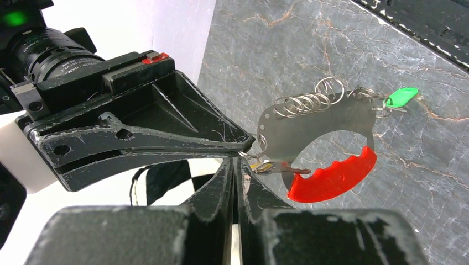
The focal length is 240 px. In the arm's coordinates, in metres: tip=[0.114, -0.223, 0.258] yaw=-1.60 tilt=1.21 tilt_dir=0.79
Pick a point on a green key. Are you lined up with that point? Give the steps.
Green key: at (401, 98)
Where the gripper would land if lowered vertically: (434, 128)
Error right in the image: about -0.036 m
Error up in the image: about 0.032 m
Image right, in the arm's axes = (cos(yaw), sin(yaw)) = (cos(-1.60), sin(-1.60)) = (-0.029, -1.000)
Image up, in the arm's axes = (-sin(yaw), cos(yaw)) = (1.000, -0.029)
Move = error right * image right + error up * image up = -0.036 * (-0.029, -1.000) + 0.032 * (1.000, -0.029) = (0.033, 0.035) m
New position = tip + move = (0.114, -0.223) + (0.033, 0.035) = (0.147, -0.188) m
Length of the move = sqrt(0.033^2 + 0.035^2) = 0.048 m
Lined up (within 0.02 m)? 0.048 >= 0.02, so no
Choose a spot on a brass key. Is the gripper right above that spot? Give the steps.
Brass key: at (274, 167)
Where the gripper would land if lowered vertically: (434, 128)
Error right in the image: about -0.010 m
Error up in the image: about -0.011 m
Image right, in the arm's axes = (cos(yaw), sin(yaw)) = (cos(-1.60), sin(-1.60)) = (-0.029, -1.000)
Image up, in the arm's axes = (-sin(yaw), cos(yaw)) = (1.000, -0.029)
Move = error right * image right + error up * image up = -0.010 * (-0.029, -1.000) + (-0.011) * (1.000, -0.029) = (-0.011, 0.010) m
New position = tip + move = (0.114, -0.223) + (-0.011, 0.010) = (0.103, -0.213) m
Length of the move = sqrt((-0.011)^2 + 0.010^2) = 0.015 m
Lined up (within 0.02 m)? 0.015 < 0.02, so yes
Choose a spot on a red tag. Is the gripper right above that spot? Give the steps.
Red tag: at (332, 179)
Where the gripper would land if lowered vertically: (434, 128)
Error right in the image: about -0.003 m
Error up in the image: about -0.030 m
Image right, in the arm's axes = (cos(yaw), sin(yaw)) = (cos(-1.60), sin(-1.60)) = (-0.029, -1.000)
Image up, in the arm's axes = (-sin(yaw), cos(yaw)) = (1.000, -0.029)
Move = error right * image right + error up * image up = -0.003 * (-0.029, -1.000) + (-0.030) * (1.000, -0.029) = (-0.030, 0.004) m
New position = tip + move = (0.114, -0.223) + (-0.030, 0.004) = (0.084, -0.219) m
Length of the move = sqrt((-0.030)^2 + 0.004^2) = 0.030 m
Lined up (within 0.02 m)? 0.030 >= 0.02, so no
